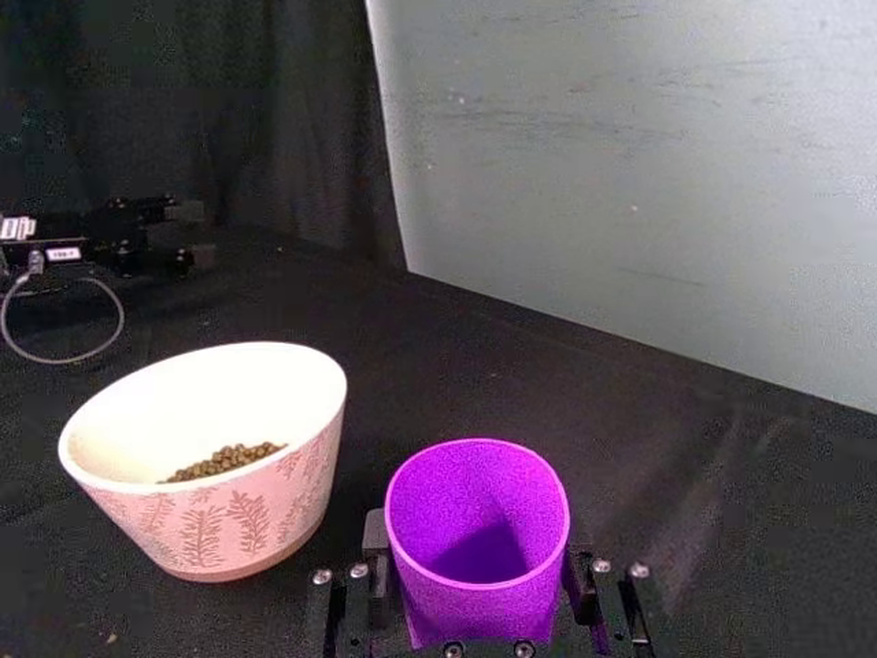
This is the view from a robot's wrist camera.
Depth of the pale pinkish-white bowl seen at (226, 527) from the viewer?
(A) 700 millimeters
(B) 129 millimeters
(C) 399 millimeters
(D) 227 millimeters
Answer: (D)
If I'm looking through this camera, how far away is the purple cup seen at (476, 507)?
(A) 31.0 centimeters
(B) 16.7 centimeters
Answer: (B)
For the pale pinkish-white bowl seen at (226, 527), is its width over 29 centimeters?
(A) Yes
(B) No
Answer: (B)
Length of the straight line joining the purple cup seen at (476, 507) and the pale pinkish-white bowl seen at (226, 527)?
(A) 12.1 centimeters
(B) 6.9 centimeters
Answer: (A)
